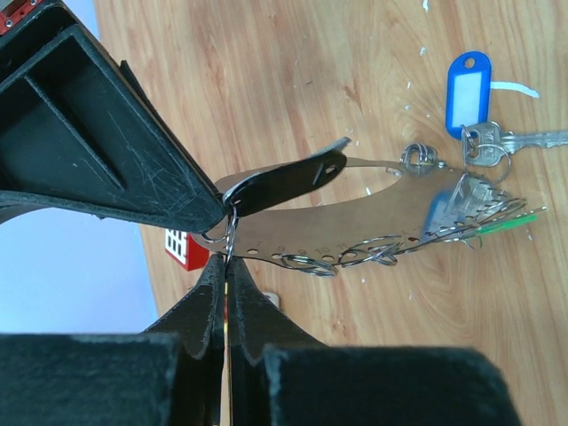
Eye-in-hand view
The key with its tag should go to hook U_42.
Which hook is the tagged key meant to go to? Hook U_42
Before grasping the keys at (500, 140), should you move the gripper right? Yes
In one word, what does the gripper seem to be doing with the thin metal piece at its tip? Grasping
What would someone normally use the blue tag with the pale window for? Labelling keys
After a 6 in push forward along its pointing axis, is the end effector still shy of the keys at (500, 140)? No
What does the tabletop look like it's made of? It seems to be made of wood, or something with a wood-grain finish.
